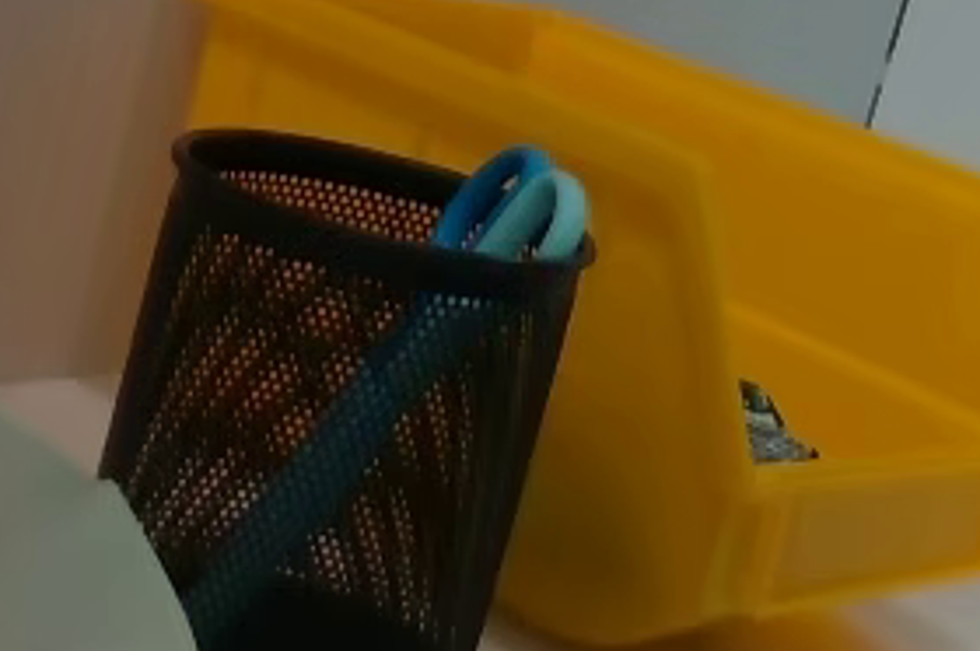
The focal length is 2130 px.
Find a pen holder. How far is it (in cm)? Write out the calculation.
Pixel: (337, 379)
Edges: (115, 420), (513, 514)
Span in the image = sqrt((513 - 115)^2 + (514 - 420)^2) = 409 px
Real span: about 7.6 cm
Distance = focal length * real span / span in the image = 2130 * 7.6 / 409 = 39.6 cm
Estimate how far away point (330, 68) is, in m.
0.524
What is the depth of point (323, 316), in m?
0.378
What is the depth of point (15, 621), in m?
0.332
